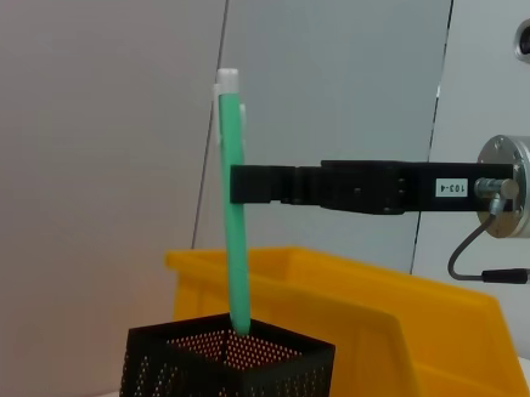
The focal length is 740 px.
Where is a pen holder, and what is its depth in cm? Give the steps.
Location: (218, 392)
Endpoints: (120, 386), (330, 386)
Size in pixels = 330 - 120 = 210 px
Real size ≈ 9.7 cm
Distance = focal length · real size / size in pixels = 740 · 9.7 / 210 = 34.2 cm
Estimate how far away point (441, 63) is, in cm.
94.0
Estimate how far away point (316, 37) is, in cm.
71.1
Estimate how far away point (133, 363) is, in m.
0.34
